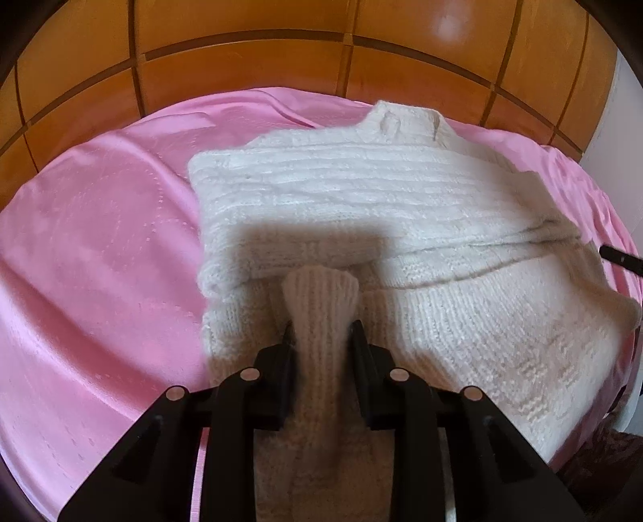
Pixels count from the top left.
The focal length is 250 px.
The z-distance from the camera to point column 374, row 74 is 34.2 centimeters.
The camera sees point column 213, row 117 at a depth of 27.8 centimeters.
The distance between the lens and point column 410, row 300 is 12.5 centimeters.
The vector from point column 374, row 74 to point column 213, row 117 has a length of 29.7 centimeters.
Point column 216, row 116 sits 28.1 centimeters from the camera.
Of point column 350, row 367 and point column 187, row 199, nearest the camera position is point column 350, row 367.
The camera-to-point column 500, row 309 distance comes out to 12.6 centimeters.
